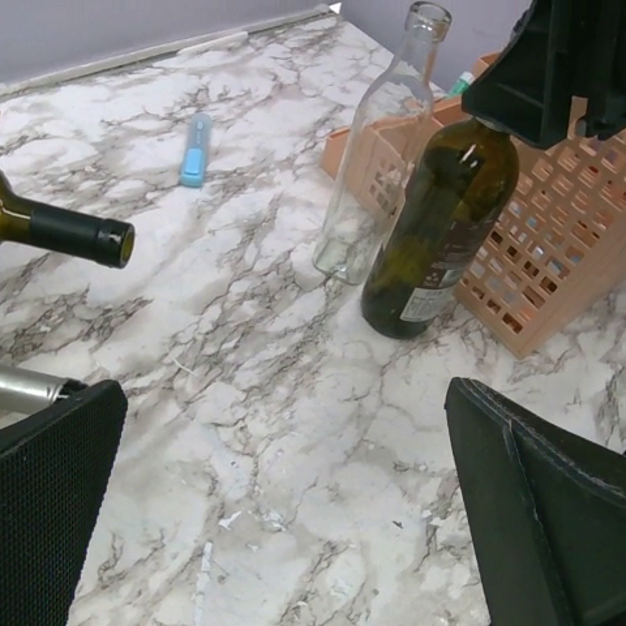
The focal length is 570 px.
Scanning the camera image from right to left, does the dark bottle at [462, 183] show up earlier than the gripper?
Yes

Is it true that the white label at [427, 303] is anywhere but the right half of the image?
No

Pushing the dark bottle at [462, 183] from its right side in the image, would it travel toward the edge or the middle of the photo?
The middle

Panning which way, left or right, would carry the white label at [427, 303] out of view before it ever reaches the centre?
Left

